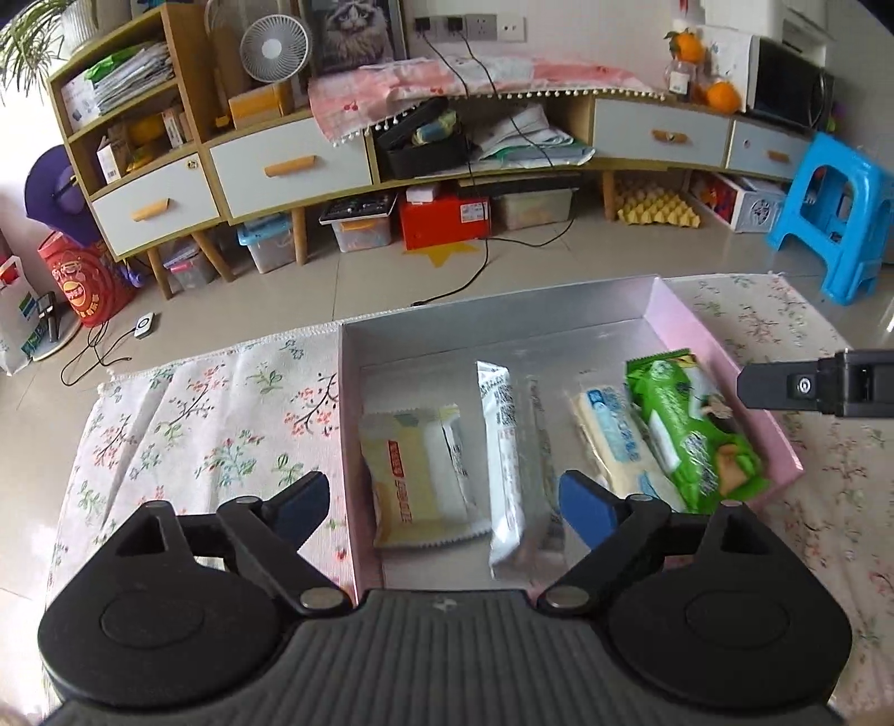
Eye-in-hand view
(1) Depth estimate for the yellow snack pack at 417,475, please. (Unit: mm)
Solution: It's about 224 mm away.
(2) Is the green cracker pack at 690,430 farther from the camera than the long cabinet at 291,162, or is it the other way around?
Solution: I'd go with the long cabinet.
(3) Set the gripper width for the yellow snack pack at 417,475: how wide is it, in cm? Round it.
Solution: Probably around 5 cm.
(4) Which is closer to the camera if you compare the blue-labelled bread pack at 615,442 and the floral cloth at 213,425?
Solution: The blue-labelled bread pack is closest.
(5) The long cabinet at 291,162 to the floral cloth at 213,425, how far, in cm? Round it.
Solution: I get 75 cm.
